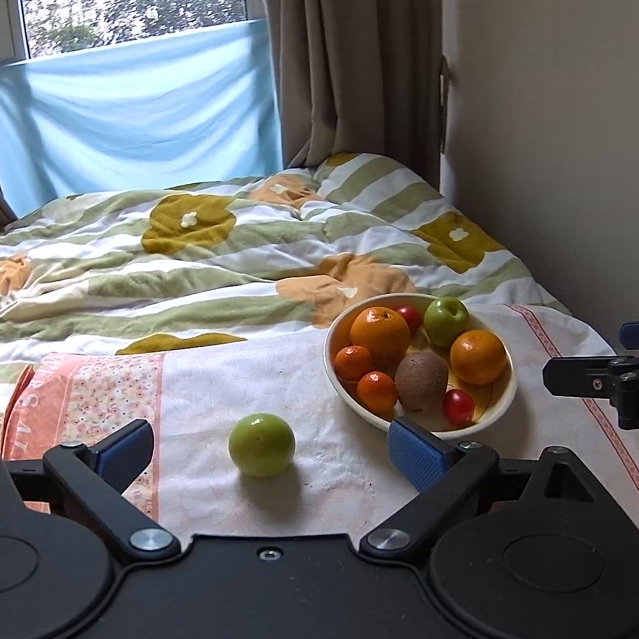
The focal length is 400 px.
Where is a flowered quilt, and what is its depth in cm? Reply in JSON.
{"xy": [113, 273], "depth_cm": 88.2}
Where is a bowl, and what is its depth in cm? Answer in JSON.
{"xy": [493, 400], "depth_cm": 34.6}
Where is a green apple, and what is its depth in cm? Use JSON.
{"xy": [445, 319], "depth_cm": 39.0}
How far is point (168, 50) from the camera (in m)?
1.162
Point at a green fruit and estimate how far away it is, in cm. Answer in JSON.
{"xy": [263, 439], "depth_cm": 30.3}
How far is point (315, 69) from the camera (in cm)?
103.7
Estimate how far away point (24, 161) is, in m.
1.290
